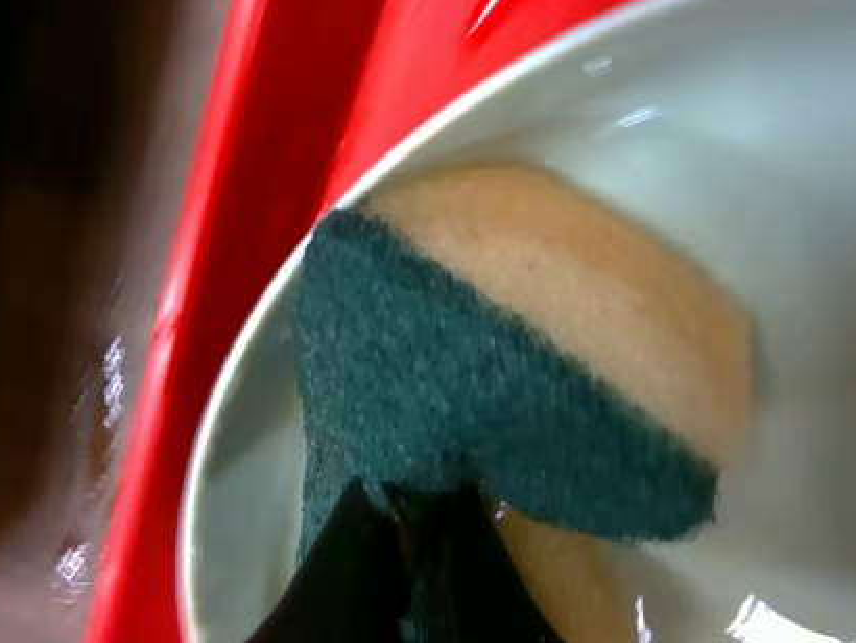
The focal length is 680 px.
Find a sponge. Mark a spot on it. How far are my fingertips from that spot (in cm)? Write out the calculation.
Where the fingertips would meet: pixel (406, 511), depth ≈ 9.5 cm
Sponge: pixel (525, 349), depth ≈ 8.0 cm
Forward = object depth − fingertip depth = 8.0 − 9.5 = -1.5 cm
Right of the fingertips ≈ 1.4 cm
Down from the fingertips ≈ -2.4 cm
Straight-line distance = √(forward² + right² + down²) = √((-1.5)² + 1.4² + (-2.4)²) = 3.2 cm
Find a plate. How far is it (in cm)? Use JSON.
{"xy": [813, 109], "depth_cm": 8.0}
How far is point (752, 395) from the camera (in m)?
0.090
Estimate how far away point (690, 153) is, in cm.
8.4
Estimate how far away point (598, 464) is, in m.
0.086
